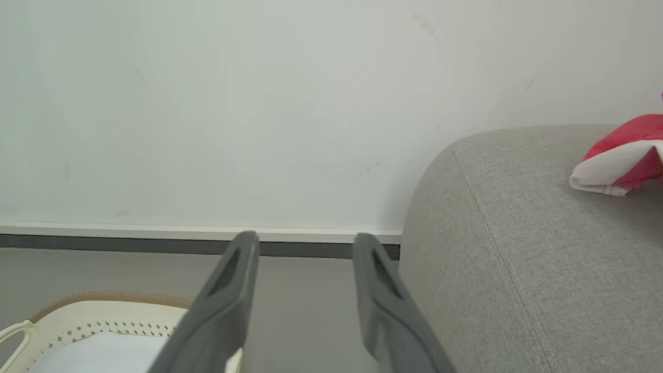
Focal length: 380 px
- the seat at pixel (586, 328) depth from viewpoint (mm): 220
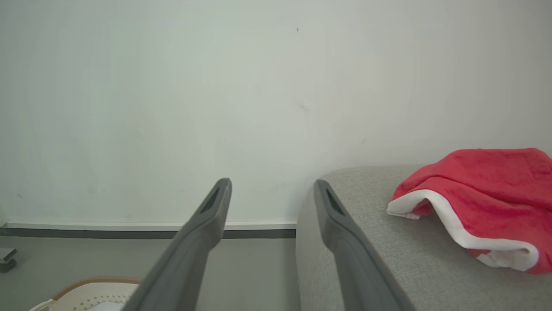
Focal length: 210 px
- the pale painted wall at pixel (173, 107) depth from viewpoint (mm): 507
